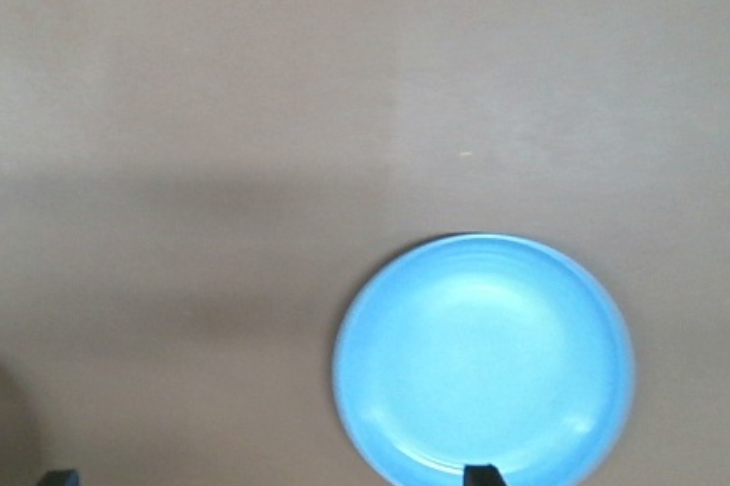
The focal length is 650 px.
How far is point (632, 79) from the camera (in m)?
0.430
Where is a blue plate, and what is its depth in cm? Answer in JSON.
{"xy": [484, 349], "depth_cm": 45.4}
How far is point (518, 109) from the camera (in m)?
0.439
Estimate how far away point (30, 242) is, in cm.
48.5
